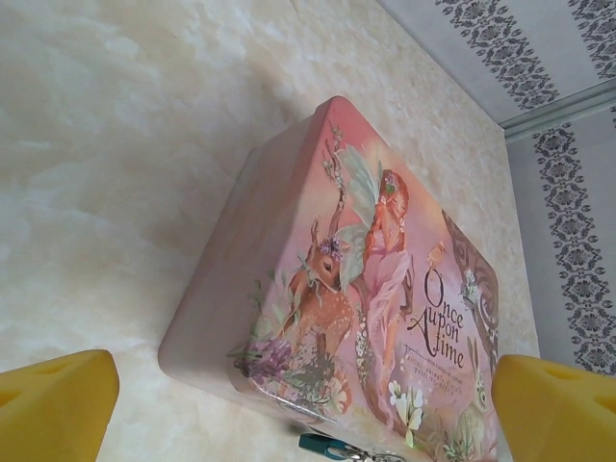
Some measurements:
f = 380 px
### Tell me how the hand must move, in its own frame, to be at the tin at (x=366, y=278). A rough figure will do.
Right by 3 centimeters, down by 4 centimeters and forward by 11 centimeters.

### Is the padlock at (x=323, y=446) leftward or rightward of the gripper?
Right.

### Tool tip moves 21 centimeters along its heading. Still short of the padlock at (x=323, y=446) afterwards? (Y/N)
N.

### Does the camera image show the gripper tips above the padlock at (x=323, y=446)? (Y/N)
Y.

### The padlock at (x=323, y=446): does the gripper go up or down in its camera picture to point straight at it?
Down.

